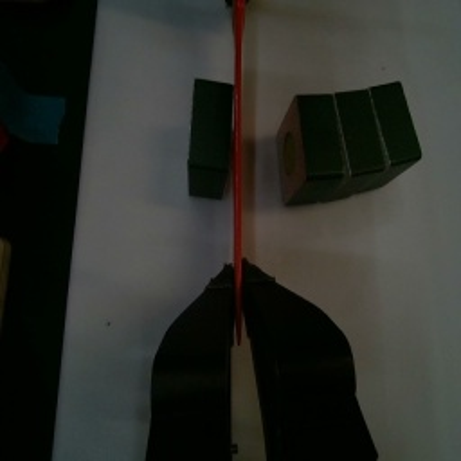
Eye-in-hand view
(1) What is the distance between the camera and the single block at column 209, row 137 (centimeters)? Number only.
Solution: 12
